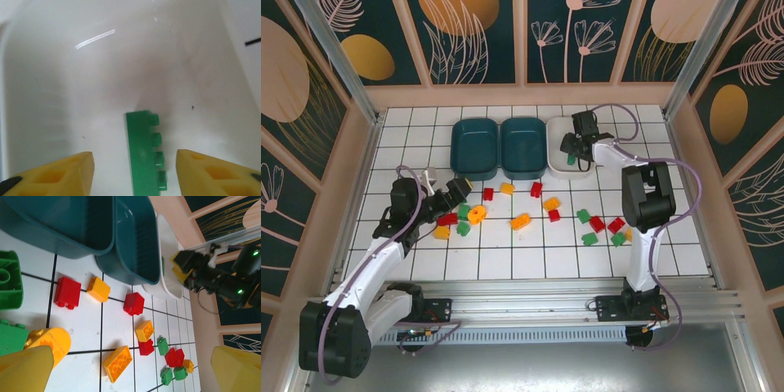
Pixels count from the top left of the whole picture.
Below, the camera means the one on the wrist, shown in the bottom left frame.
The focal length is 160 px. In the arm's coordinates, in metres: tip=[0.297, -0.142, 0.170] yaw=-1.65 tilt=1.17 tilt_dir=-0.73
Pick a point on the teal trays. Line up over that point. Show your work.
Teal trays: at (134, 240)
Spot straight below the gripper: (15, 353)
Offset right in the image ≈ 0.218 m
Offset up in the image ≈ 0.289 m
Image right, in the arm's axes = (cos(yaw), sin(yaw)) = (cos(-1.65), sin(-1.65)) = (-0.079, -0.997)
Image up, in the arm's axes = (-sin(yaw), cos(yaw)) = (0.997, -0.079)
Move = offset right · image right + offset up · image up = 0.218 · (-0.079, -0.997) + 0.289 · (0.997, -0.079) = (0.271, -0.240) m
New position = tip + move = (0.297, -0.142) + (0.271, -0.240) = (0.568, -0.382) m
Distance to move = √(0.271² + (-0.240)²) = 0.362 m
Already lined up (within 0.02 m)? 0.362 ≥ 0.02, so no
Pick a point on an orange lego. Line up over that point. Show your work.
Orange lego: at (118, 361)
Spot straight below the gripper: (15, 353)
Offset right in the image ≈ 0.159 m
Offset up in the image ≈ -0.011 m
Image right, in the arm's axes = (cos(yaw), sin(yaw)) = (cos(-1.65), sin(-1.65)) = (-0.079, -0.997)
Image up, in the arm's axes = (-sin(yaw), cos(yaw)) = (0.997, -0.079)
Move = offset right · image right + offset up · image up = 0.159 · (-0.079, -0.997) + (-0.011) · (0.997, -0.079) = (-0.024, -0.158) m
New position = tip + move = (0.297, -0.142) + (-0.024, -0.158) = (0.273, -0.300) m
Distance to move = √((-0.024)² + (-0.158)²) = 0.160 m
Already lined up (within 0.02 m)? 0.160 ≥ 0.02, so no
